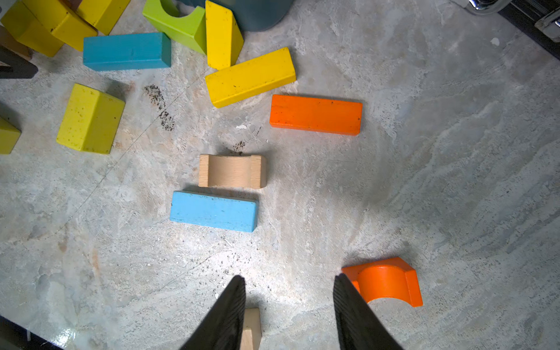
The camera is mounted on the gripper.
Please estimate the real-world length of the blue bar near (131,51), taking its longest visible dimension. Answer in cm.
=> 9.1 cm.
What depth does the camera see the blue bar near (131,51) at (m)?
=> 0.208 m.
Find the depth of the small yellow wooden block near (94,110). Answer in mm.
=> 192 mm.
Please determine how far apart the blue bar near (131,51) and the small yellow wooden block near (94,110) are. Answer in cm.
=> 6.9 cm.
